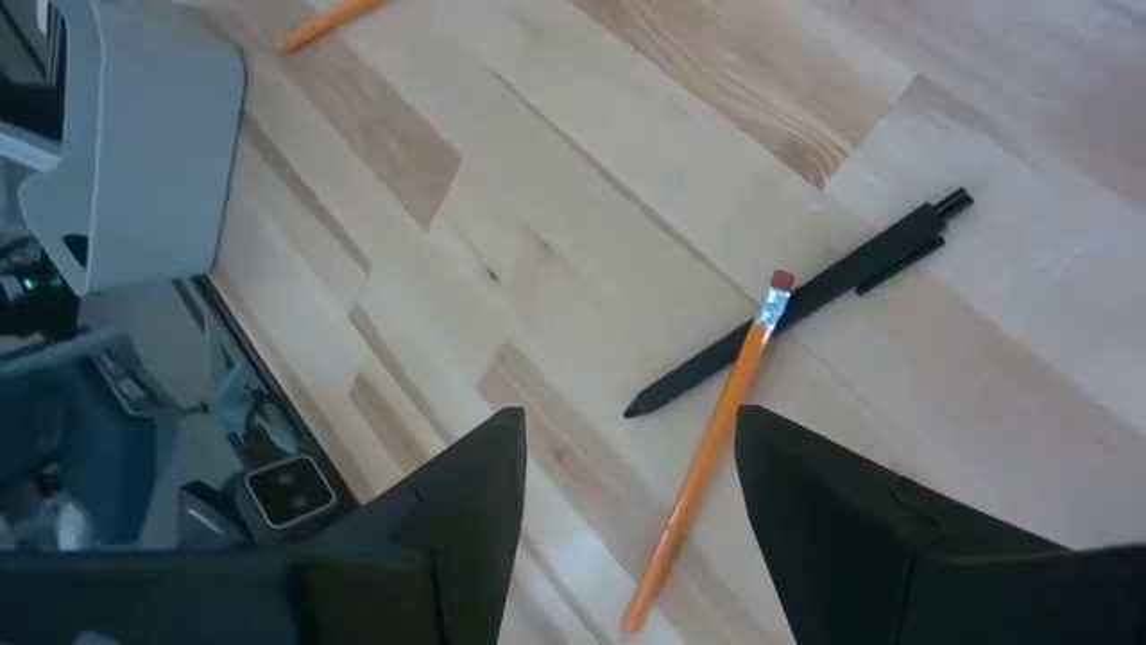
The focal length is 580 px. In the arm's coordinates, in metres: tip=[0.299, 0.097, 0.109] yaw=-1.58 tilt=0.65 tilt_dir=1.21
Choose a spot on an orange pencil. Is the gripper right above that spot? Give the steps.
Orange pencil: at (713, 445)
Going straight down, the gripper lands at: (803, 337)
Offset right in the picture ≈ -0.030 m
Offset up in the picture ≈ -0.043 m
Picture right, in the arm's axes = (cos(yaw), sin(yaw)) = (cos(-1.58), sin(-1.58)) = (-0.009, -1.000)
Picture up, in the arm's axes = (-sin(yaw), cos(yaw)) = (1.000, -0.009)
Move = offset right × picture right + offset up × picture up = -0.030 × (-0.009, -1.000) + (-0.043) × (1.000, -0.009) = (-0.043, 0.030) m
Goal = tip + move = (0.299, 0.097) + (-0.043, 0.030) = (0.256, 0.127) m
Length of the move = √((-0.043)² + 0.030²) = 0.052 m
Lined up (within 0.02 m)? 0.052 ≥ 0.02, so no
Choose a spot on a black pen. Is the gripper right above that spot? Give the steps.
Black pen: at (908, 240)
Going straight down, the gripper lands at: (803, 337)
Offset right in the picture ≈ 0.031 m
Offset up in the picture ≈ 0.034 m
Picture right, in the arm's axes = (cos(yaw), sin(yaw)) = (cos(-1.58), sin(-1.58)) = (-0.009, -1.000)
Picture up, in the arm's axes = (-sin(yaw), cos(yaw)) = (1.000, -0.009)
Move = offset right × picture right + offset up × picture up = 0.031 × (-0.009, -1.000) + 0.034 × (1.000, -0.009) = (0.034, -0.031) m
Goal = tip + move = (0.299, 0.097) + (0.034, -0.031) = (0.333, 0.066) m
Length of the move = √(0.034² + (-0.031)²) = 0.046 m
Lined up (within 0.02 m)? 0.046 ≥ 0.02, so no
